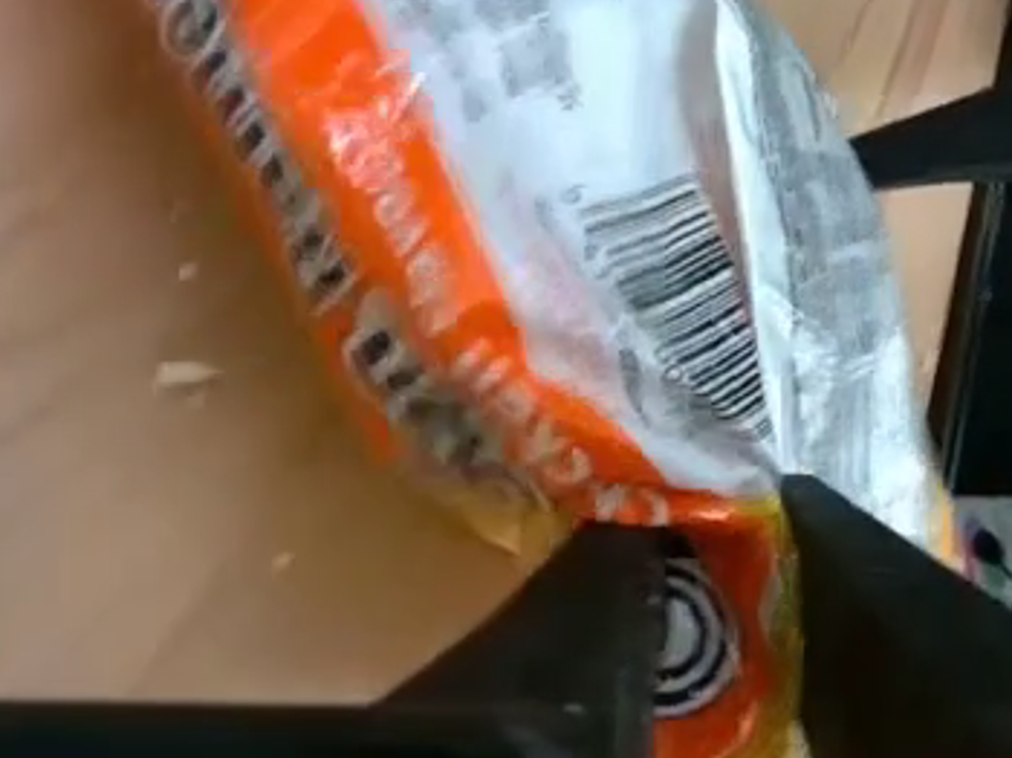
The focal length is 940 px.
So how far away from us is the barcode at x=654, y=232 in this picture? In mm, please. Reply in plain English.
That's 109 millimeters.

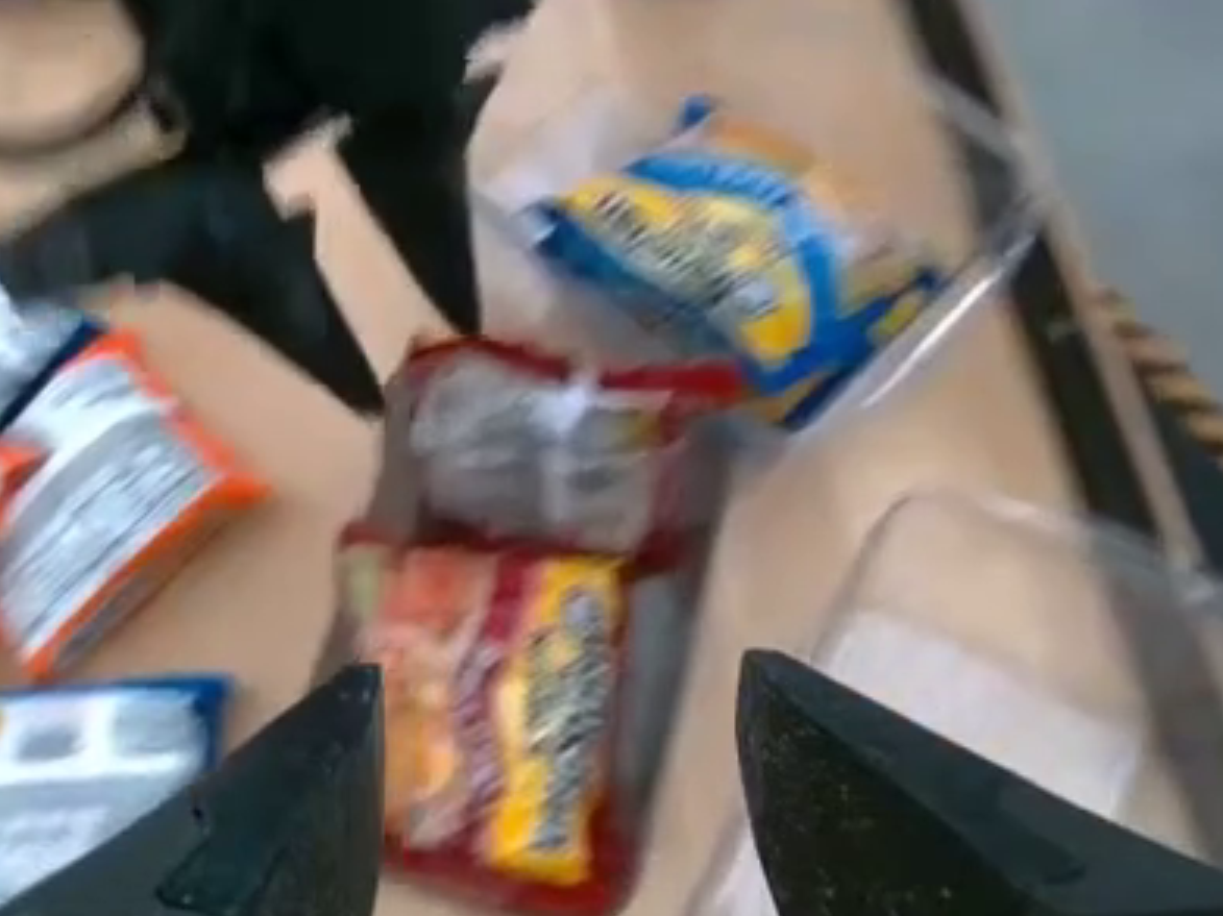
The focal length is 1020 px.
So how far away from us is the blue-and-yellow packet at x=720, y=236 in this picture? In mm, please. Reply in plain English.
That's 399 millimeters.

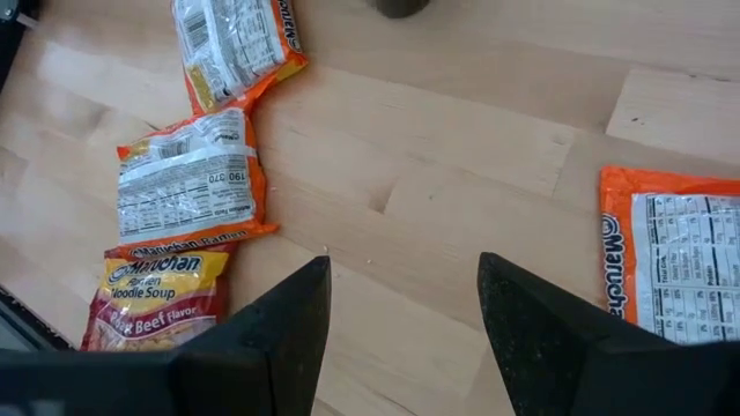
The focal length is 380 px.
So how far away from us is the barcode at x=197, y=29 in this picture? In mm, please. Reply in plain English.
That's 315 millimeters.

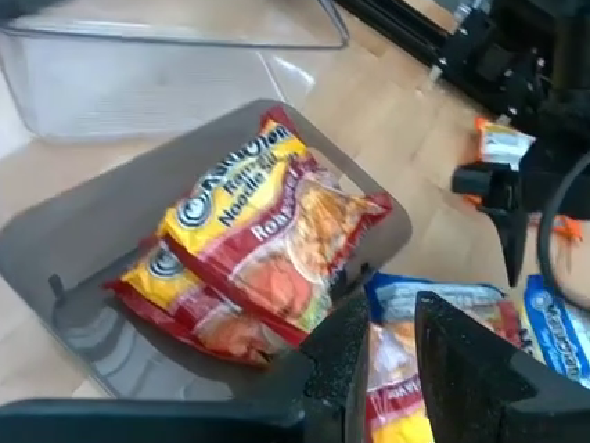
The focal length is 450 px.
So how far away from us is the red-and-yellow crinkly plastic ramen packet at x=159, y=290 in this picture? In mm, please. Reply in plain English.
That's 258 millimeters.

